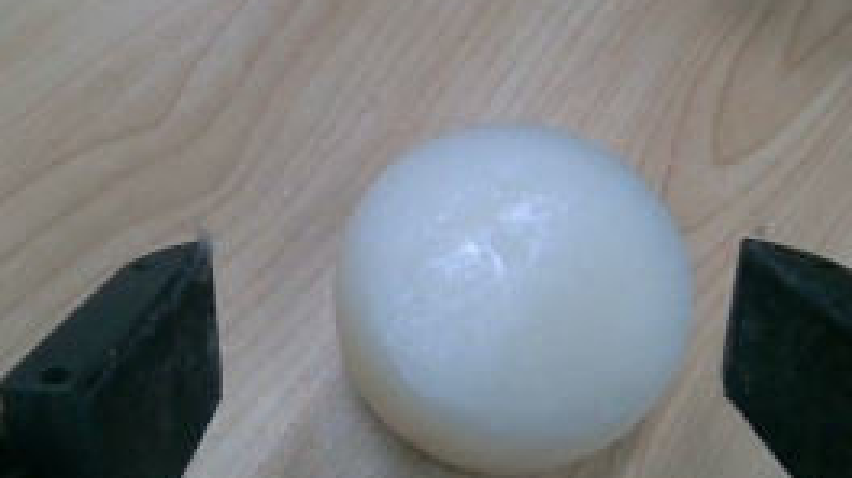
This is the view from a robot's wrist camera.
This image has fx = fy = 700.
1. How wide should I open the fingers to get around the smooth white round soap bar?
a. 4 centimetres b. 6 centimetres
b
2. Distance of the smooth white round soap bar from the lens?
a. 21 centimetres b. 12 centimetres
b
